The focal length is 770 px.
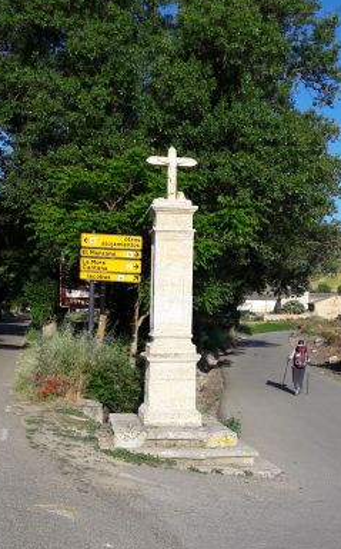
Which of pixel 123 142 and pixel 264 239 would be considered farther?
pixel 264 239

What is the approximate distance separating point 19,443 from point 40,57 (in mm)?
18952

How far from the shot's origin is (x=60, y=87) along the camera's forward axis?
23.3 meters

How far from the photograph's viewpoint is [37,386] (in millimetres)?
14614

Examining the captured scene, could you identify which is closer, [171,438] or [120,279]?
[171,438]

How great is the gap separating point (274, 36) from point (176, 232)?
1379 cm

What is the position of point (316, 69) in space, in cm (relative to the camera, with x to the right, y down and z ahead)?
(543, -762, 2890)

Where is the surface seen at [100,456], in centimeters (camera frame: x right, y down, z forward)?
(-87, 225, 943)

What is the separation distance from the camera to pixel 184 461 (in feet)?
30.8

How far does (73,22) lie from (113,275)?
37.4 feet

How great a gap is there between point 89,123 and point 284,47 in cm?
623

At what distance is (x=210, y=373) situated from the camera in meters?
26.0

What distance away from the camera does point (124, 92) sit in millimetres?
23313

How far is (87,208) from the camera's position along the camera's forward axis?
17807mm

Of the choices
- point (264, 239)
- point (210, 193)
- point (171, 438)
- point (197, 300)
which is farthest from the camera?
point (264, 239)

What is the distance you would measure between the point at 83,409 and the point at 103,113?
39.2 feet

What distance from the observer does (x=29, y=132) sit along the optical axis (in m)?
24.5

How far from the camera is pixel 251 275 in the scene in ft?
112

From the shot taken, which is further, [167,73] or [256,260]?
[256,260]

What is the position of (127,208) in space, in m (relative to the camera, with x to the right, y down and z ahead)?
(-0.96, -1.49, 17.39)

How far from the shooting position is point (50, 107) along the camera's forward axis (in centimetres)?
2309

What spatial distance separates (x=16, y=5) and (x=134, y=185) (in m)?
12.4

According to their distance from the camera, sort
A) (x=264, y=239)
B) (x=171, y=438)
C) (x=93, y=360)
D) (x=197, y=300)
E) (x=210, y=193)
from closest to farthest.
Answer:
(x=171, y=438)
(x=93, y=360)
(x=197, y=300)
(x=210, y=193)
(x=264, y=239)
